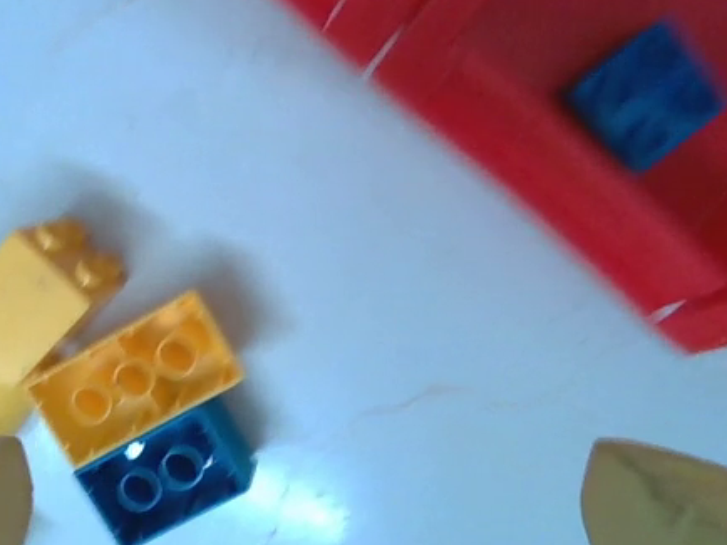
1. Work out how the tool tip must move in its own frame to touch the dark blue brick at (168, 480).
A: 44 mm right, 90 mm down and 82 mm forward B: 44 mm right, 90 mm up and 82 mm forward C: 44 mm left, 90 mm up and 82 mm forward D: 44 mm left, 90 mm down and 82 mm forward
D: 44 mm left, 90 mm down and 82 mm forward
2. Is the gripper more to the left than the orange-yellow brick at (138, 379) is?
A: Yes B: No
B: No
3. Test item: indicate whether the red tray at (523, 119) is located left or right of the gripper.
A: right B: left
A: right
4. what's the forward distance to the orange-yellow brick at (138, 379) from the fingertips along the tool axis
A: 404 mm B: 96 mm C: 250 mm D: 155 mm
B: 96 mm
5. From the hand camera, give the red tray at (523, 119)'s vertical offset from the gripper centerline.
A: 25 mm up B: 25 mm down
A: 25 mm up
6. How far forward must the end effector still travel before its fingertips draw level with the red tray at (523, 119)?
A: 180 mm B: 91 mm C: 357 mm D: 46 mm
B: 91 mm
